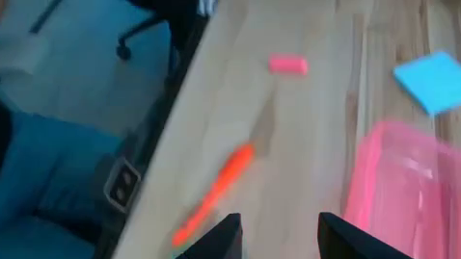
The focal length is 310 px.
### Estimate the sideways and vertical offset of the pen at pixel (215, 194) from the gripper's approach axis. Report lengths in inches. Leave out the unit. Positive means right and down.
(-2.0, 3.4)

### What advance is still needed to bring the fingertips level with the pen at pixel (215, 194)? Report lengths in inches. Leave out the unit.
8.2

